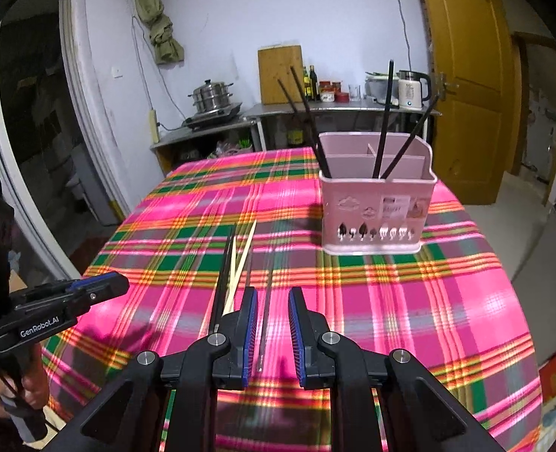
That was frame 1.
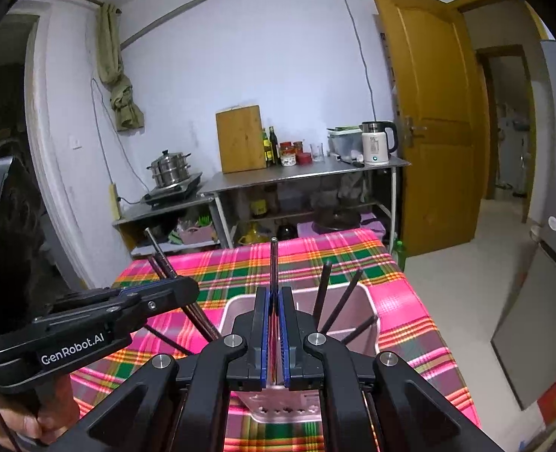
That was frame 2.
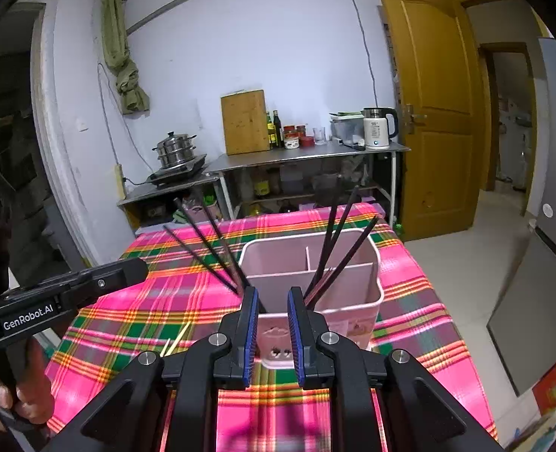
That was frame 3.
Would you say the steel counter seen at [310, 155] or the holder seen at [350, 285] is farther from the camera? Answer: The steel counter
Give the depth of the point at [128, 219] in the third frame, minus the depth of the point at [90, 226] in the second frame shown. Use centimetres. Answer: 31.1 cm
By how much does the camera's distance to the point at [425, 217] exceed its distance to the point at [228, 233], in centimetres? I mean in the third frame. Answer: 85.0 cm
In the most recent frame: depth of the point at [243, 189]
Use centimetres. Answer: 159.2 cm
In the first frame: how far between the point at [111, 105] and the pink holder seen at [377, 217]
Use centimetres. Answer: 144.9 cm
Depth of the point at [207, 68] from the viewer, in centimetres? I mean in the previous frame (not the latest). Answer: 130.7 cm
